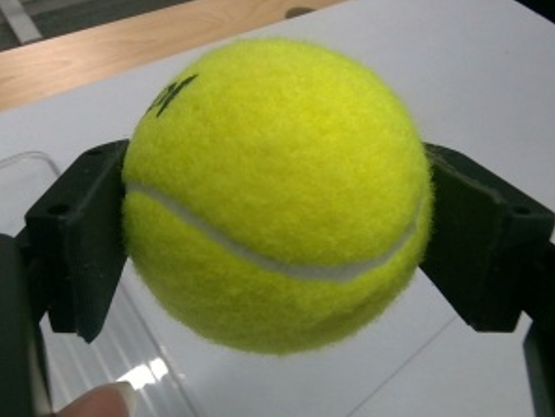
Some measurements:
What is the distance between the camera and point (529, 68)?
~17.6 inches.
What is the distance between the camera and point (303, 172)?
~2.9 inches.
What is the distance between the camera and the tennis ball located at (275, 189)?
~2.9 inches.
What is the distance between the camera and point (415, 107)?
~14.7 inches.
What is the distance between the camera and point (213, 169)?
~3.0 inches.
